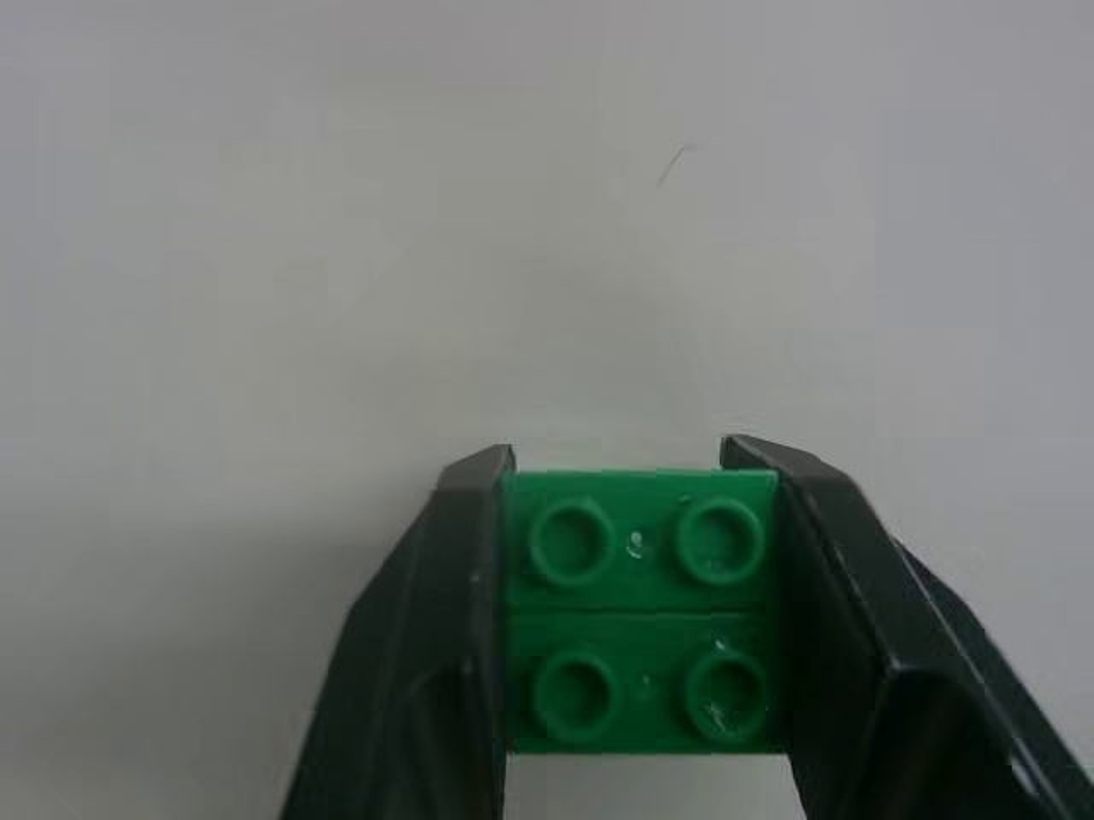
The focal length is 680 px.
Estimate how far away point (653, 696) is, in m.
0.073
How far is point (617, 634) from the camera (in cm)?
7.3
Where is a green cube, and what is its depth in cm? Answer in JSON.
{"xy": [641, 609], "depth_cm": 7.4}
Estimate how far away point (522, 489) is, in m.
0.077
